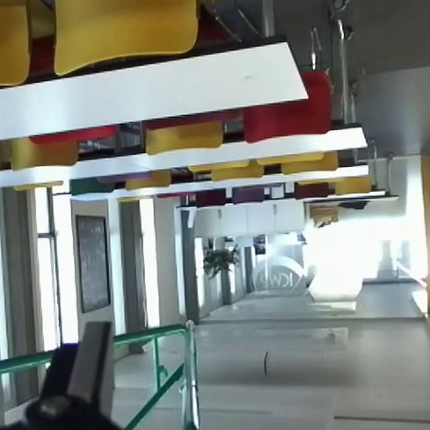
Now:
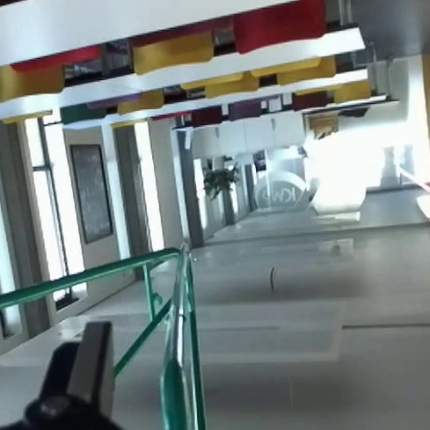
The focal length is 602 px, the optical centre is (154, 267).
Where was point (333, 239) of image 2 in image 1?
[328, 327]
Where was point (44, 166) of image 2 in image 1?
[48, 234]
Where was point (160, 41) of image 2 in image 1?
[173, 126]
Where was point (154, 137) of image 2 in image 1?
[158, 214]
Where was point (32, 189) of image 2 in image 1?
[35, 255]
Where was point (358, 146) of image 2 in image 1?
[356, 237]
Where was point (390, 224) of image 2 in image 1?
[386, 316]
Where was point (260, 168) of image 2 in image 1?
[260, 251]
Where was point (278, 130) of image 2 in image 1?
[279, 216]
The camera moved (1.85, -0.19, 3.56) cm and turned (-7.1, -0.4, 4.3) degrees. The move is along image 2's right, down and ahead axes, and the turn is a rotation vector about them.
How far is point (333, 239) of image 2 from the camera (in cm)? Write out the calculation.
Match in image 1: (328, 327)
Lens distortion: small
Without the rotation = (328, 327) rotated by (7.1, 0.4, -4.3) degrees = (333, 239)
Disparity in x = 333 - 333 = 0 px, too small to triangulate
Depth ≈ 721.6 cm
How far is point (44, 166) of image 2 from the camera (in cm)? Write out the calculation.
Match in image 1: (48, 234)
Lens distortion: small
Without the rotation = (48, 234) rotated by (7.1, 0.4, -4.3) degrees = (46, 166)
Disparity in x = 46 - 44 = 2 px, too small to triangulate
Depth ≈ 620.1 cm
